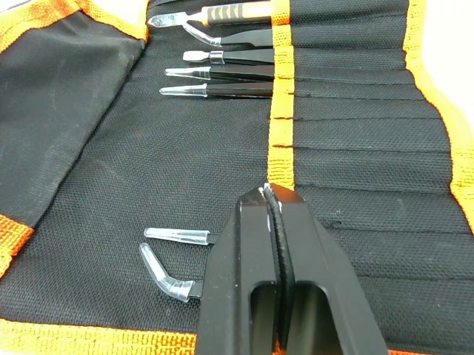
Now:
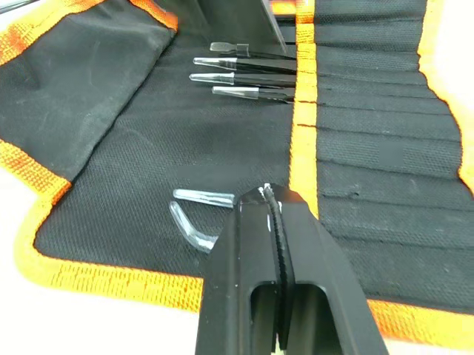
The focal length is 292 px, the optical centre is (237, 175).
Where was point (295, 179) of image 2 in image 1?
hidden
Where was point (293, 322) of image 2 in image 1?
on the gripper
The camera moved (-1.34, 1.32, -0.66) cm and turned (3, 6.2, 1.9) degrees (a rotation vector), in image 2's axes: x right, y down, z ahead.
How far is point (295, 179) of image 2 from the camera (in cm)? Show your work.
Match in image 1: hidden, so can't triangulate
Estimated depth ≈ 11.3 cm
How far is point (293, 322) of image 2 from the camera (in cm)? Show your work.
Match in image 1: it moves with the camera, so can't triangulate
Estimated depth ≈ 6.0 cm
